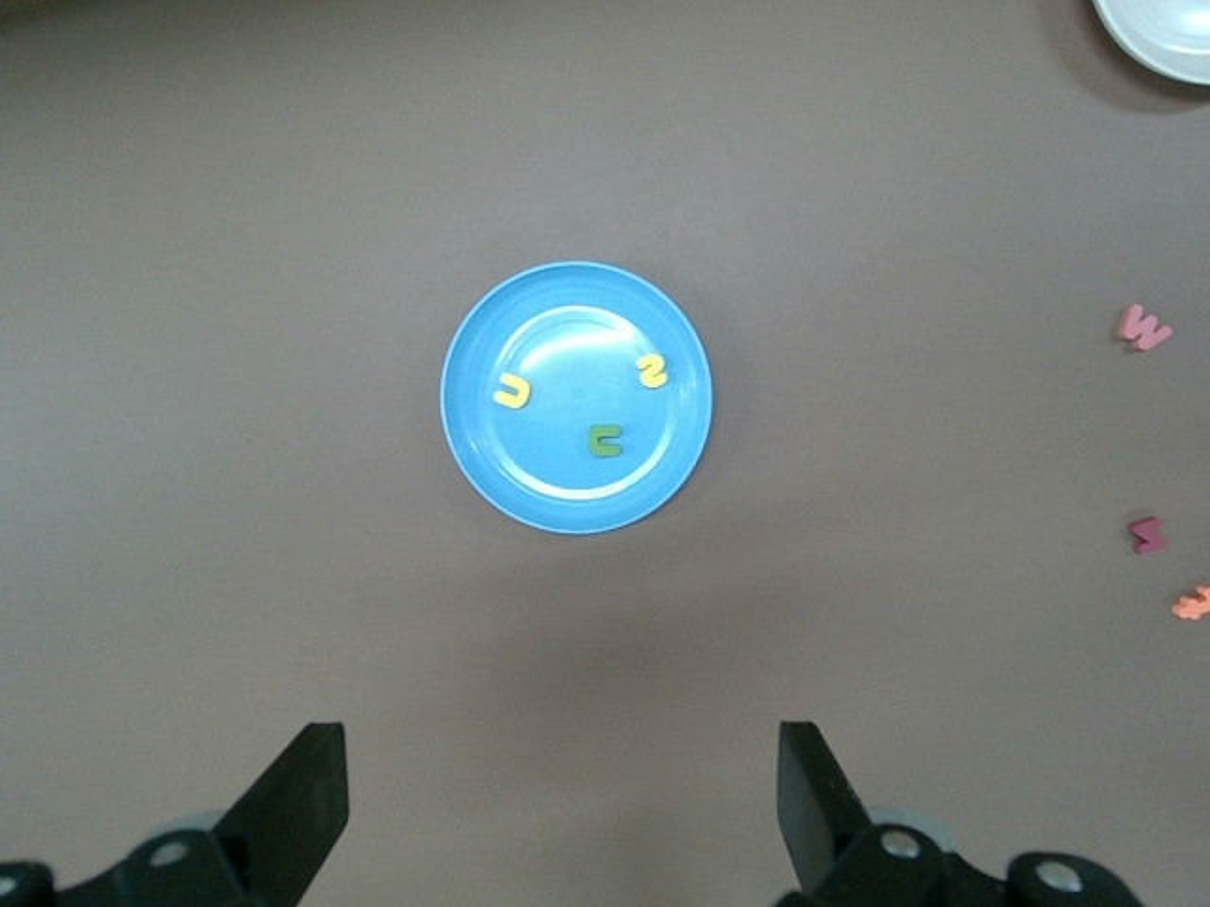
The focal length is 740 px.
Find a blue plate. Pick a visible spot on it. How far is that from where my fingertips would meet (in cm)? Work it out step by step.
Where the fingertips would meet: at (564, 738), depth: about 16.4 cm
Blue plate: at (577, 405), depth: about 55.1 cm
Ahead = object depth - fingertip depth = 55.1 - 16.4 = 38.7 cm
Right of the fingertips: about -1.5 cm
Down from the fingertips: about -10.5 cm
Straight-line distance = sqrt(ahead^2 + right^2 + down^2) = sqrt(38.7^2 + (-1.5)^2 + (-10.5)^2) = 40.1 cm
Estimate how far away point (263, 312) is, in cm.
55.2
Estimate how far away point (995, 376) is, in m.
0.549
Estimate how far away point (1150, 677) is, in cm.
57.2
